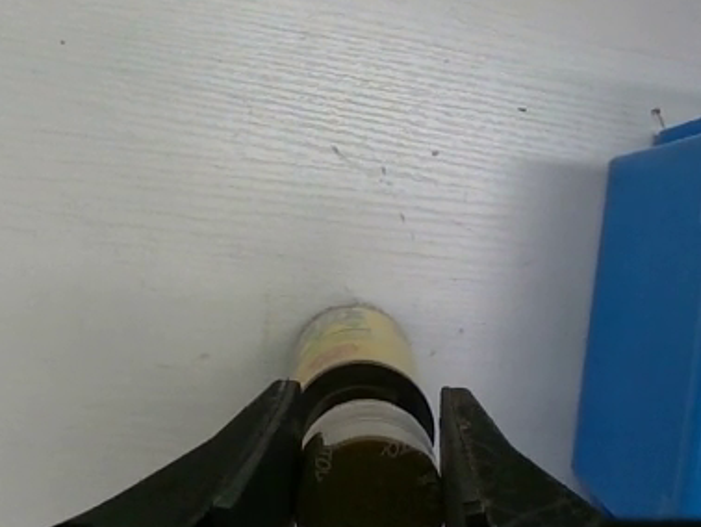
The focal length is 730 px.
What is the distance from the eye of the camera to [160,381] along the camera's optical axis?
277mm

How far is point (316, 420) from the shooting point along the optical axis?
149mm

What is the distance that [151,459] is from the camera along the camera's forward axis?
0.915 feet

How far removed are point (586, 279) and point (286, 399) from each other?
0.181 metres

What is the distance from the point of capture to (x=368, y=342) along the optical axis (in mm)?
199

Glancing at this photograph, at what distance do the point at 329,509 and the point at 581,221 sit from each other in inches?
7.40

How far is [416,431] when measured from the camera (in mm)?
140

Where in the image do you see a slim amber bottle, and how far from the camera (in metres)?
(353, 347), 0.188 metres

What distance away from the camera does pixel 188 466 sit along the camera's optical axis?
3.89 inches

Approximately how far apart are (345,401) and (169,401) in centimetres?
14.3

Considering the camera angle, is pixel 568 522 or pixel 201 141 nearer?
pixel 568 522

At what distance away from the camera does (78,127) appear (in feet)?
0.887

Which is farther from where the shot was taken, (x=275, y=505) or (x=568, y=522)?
(x=275, y=505)

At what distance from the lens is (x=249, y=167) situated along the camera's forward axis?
0.274 m

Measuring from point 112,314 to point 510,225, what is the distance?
0.154 m

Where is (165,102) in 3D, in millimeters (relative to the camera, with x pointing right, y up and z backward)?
(-66, 57, -271)

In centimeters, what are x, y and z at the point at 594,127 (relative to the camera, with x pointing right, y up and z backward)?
(9.4, 5.2, -27.8)

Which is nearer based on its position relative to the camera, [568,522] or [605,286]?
[568,522]
